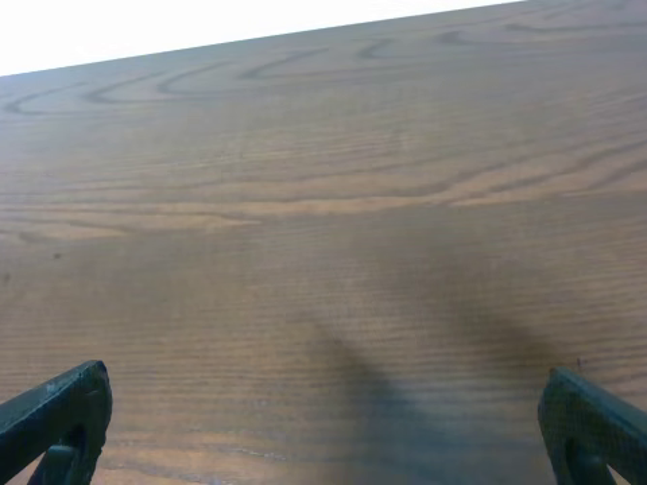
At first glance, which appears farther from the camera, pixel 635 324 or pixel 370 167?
pixel 370 167

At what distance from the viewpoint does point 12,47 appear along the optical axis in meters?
0.588

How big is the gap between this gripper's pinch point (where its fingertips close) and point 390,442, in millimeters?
135

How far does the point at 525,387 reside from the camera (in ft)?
0.713

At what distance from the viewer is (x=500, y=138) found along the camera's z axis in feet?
1.151

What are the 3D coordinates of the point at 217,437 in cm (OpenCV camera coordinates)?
(-5.5, 10.0, 22.5)

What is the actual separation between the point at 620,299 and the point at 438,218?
11.6 cm

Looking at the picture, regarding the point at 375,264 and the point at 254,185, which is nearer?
the point at 375,264

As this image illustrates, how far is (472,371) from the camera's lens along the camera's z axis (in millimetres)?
227

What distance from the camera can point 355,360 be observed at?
24.2cm

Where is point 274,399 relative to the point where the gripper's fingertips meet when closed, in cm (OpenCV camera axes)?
(-2.6, 5.0, 13.9)

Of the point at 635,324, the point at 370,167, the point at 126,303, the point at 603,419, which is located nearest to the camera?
the point at 603,419

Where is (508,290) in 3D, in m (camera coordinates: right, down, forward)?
(0.109, 0.028, 0.256)

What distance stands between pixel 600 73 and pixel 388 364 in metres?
0.342

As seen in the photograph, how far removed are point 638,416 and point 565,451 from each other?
0.067ft

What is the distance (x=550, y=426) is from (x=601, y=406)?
0.063 feet

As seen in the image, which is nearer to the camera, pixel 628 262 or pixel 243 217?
pixel 628 262

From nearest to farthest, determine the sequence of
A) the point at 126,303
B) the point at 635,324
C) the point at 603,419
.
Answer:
the point at 603,419 → the point at 635,324 → the point at 126,303

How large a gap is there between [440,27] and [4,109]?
539mm

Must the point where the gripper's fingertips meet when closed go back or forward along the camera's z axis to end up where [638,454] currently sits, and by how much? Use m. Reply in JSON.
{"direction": "back", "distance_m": 0.028}

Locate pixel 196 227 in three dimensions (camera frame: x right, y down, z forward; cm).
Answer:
(-9.8, -1.2, 33.6)

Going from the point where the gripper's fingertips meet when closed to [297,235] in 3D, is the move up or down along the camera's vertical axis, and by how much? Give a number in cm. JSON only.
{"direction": "up", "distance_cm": 4.0}

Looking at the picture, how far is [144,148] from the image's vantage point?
1.391 ft

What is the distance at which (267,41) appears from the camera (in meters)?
0.553

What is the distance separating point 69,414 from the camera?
82 mm

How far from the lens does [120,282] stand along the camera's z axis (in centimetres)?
31.0

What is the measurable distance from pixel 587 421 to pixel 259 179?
0.313 meters
